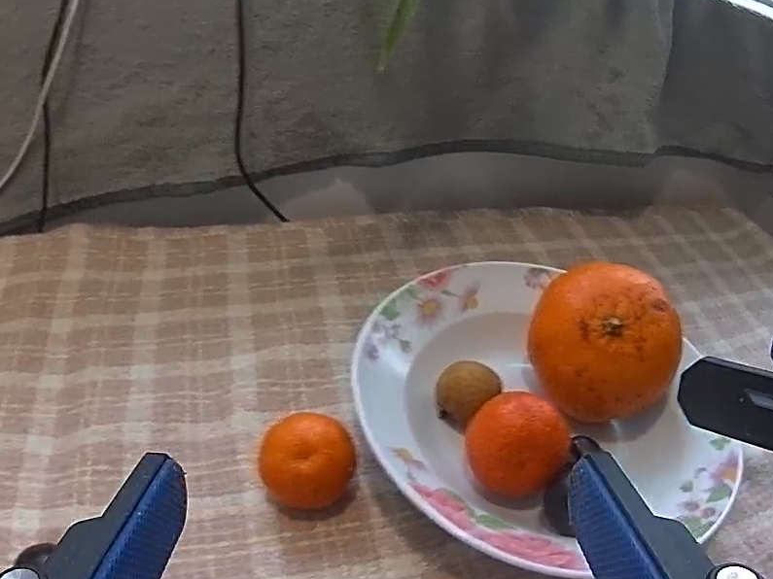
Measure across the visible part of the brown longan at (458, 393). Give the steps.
Real span ≈ 2.8 cm
Edges: (440, 413), (486, 366)
Apparent span = √((486 − 440)² + (413 − 366)²) = 66 px
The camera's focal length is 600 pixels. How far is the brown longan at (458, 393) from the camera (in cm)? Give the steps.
Depth = focal length × real span ÷ apparent span = 600 × 2.8 ÷ 66 = 25.5 cm
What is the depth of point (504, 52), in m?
0.372
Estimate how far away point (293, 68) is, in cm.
34.3
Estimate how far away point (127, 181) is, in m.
0.356
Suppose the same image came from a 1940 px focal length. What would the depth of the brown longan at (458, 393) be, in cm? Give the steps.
Depth = focal length × real span ÷ apparent span = 1940 × 2.8 ÷ 66 = 82.3 cm
